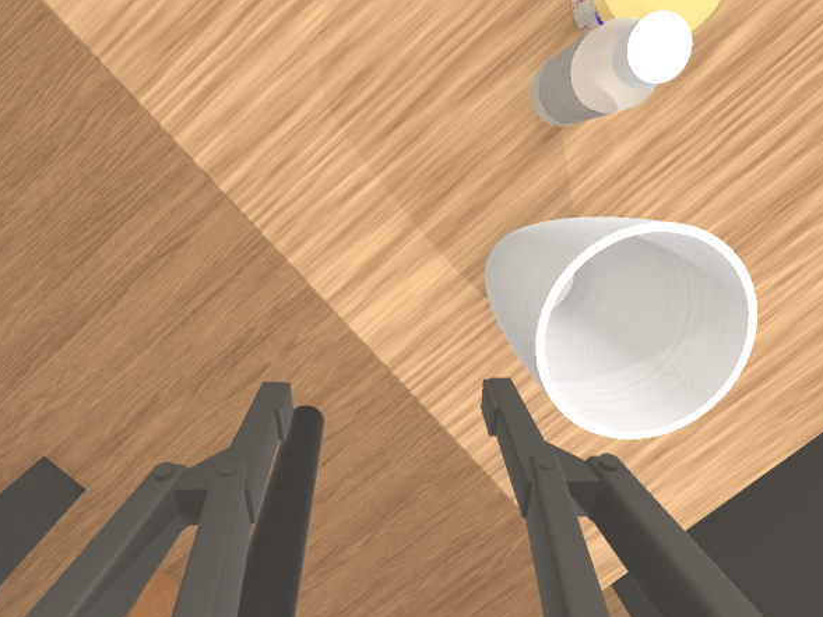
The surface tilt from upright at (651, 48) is 90 degrees.
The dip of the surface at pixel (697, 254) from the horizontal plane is 89 degrees.
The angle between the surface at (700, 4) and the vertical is 90 degrees.
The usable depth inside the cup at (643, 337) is 5.5 inches.
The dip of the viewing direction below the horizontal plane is 74 degrees.
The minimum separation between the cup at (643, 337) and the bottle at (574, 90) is 2.2 inches.
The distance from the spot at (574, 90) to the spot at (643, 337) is 5.5 inches.
